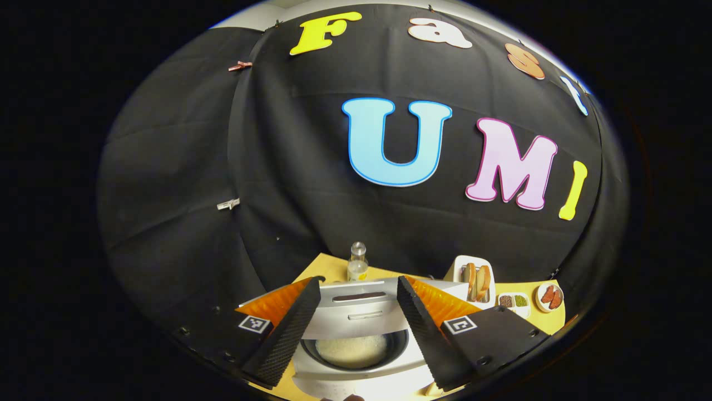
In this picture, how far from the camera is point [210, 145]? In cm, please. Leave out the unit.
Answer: 47.2
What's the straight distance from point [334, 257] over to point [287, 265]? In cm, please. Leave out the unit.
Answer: 28.6
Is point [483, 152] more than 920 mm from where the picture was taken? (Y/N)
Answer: N
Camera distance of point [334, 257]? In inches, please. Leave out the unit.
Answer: 25.0
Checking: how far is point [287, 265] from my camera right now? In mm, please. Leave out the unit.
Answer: 751
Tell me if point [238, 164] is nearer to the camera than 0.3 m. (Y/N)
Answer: N
